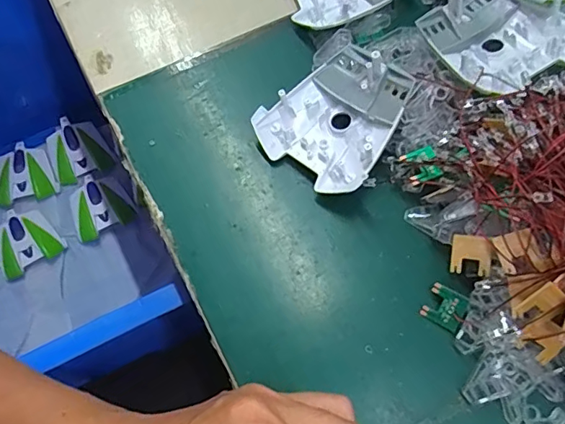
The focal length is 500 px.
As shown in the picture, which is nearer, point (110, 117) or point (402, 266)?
point (402, 266)

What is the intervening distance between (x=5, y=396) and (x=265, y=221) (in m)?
0.198

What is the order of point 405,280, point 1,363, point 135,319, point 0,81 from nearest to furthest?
point 1,363
point 405,280
point 135,319
point 0,81

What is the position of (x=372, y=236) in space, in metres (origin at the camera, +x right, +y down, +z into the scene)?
(0.067, 0.019, 0.374)

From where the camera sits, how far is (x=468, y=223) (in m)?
0.347

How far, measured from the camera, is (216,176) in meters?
0.394

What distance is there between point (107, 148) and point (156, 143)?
443mm

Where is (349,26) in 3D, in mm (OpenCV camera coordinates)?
(58, -160, 432)

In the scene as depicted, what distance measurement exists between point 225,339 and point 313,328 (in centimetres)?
6.1

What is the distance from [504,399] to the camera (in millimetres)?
322

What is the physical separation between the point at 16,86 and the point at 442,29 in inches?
25.88

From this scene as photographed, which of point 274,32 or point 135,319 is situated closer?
point 135,319

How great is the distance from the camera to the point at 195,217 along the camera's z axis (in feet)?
1.253

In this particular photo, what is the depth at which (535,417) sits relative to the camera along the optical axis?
0.320 m

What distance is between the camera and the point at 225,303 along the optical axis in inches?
13.92

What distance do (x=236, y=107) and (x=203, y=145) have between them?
0.044m

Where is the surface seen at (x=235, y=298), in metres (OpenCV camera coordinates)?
(-0.033, 0.061, 0.355)

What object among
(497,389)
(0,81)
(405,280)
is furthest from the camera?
(0,81)

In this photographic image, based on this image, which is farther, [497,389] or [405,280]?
[405,280]

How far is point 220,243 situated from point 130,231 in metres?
0.452

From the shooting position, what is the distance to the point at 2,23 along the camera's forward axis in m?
0.668

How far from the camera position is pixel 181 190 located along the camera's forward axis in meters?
0.394

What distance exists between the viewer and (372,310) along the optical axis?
351 millimetres
